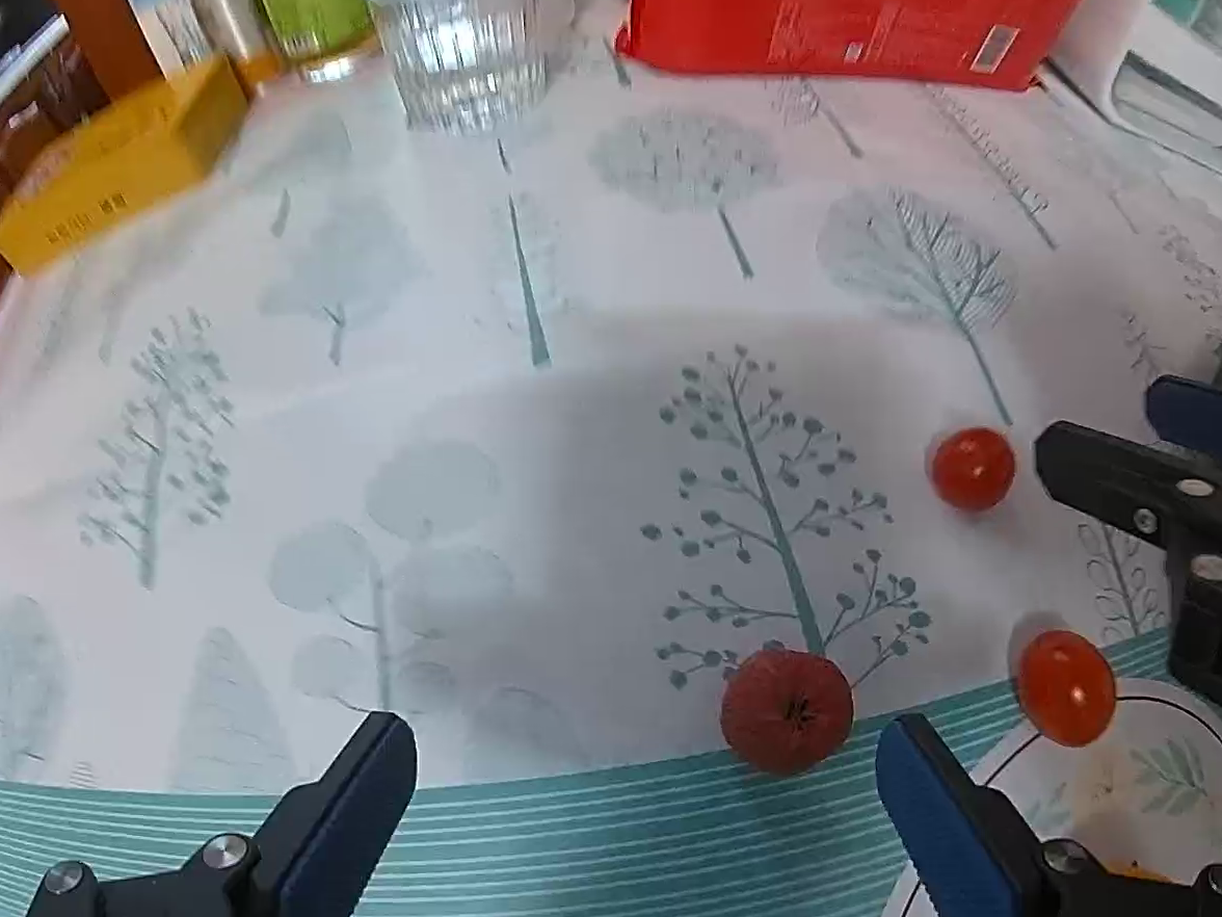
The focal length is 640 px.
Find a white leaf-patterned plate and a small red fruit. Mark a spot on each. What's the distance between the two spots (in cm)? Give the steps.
White leaf-patterned plate: pixel (1159, 795), depth ≈ 16.0 cm
Small red fruit: pixel (789, 710), depth ≈ 14.8 cm
Gap across the image ≈ 15.9 cm
Depth gap = 16.0 − 14.8 = 1.2 cm
Straight-line distance = √(gap across the image² + depth gap²) = √(15.9² + 1.2²) = 15.9 cm
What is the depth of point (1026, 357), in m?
0.215
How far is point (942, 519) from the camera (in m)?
0.192
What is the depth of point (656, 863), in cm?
16.0
